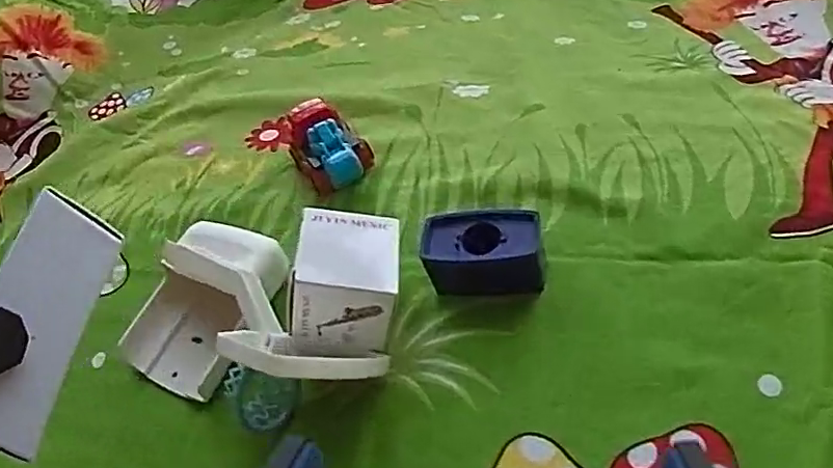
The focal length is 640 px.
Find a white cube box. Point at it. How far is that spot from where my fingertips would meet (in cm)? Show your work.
Where the fingertips would meet: pixel (498, 455), depth ≈ 12.9 cm
White cube box: pixel (341, 305), depth ≈ 23.8 cm
Forward = object depth − fingertip depth = 23.8 − 12.9 = 10.9 cm
Right of the fingertips ≈ -5.9 cm
Down from the fingertips ≈ -2.7 cm
Distance = √(forward² + right² + down²) = √(10.9² + (-5.9)² + (-2.7)²) = 12.7 cm
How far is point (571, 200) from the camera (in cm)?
30.1
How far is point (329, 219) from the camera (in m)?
0.25
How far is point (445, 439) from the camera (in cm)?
23.8
